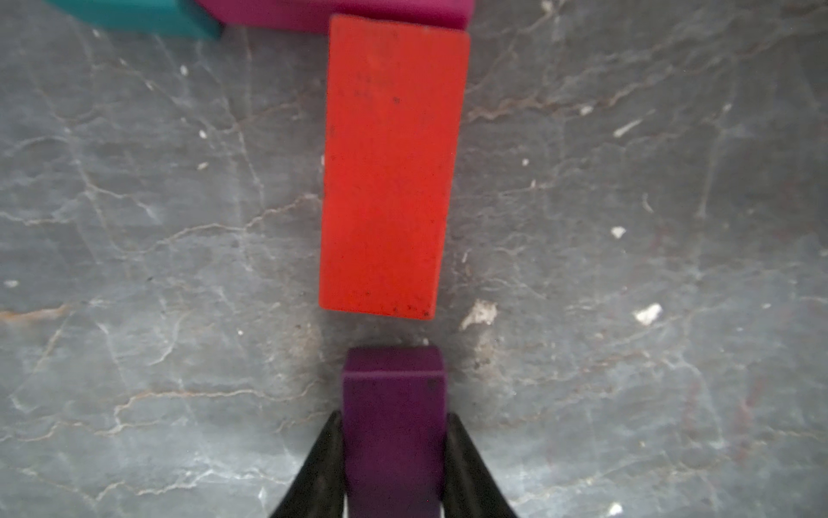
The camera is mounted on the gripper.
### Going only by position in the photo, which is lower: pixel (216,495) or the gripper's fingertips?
In the photo, pixel (216,495) appears lower than the gripper's fingertips.

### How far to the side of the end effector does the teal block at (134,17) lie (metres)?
0.061 metres to the left to line up with the teal block at (134,17).

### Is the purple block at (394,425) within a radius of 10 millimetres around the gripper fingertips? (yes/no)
no

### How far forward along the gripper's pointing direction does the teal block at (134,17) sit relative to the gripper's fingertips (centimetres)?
The teal block at (134,17) is 1.8 centimetres ahead.

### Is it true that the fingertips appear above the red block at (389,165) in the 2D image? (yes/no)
No.

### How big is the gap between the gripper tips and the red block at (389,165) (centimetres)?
roughly 7.7 centimetres

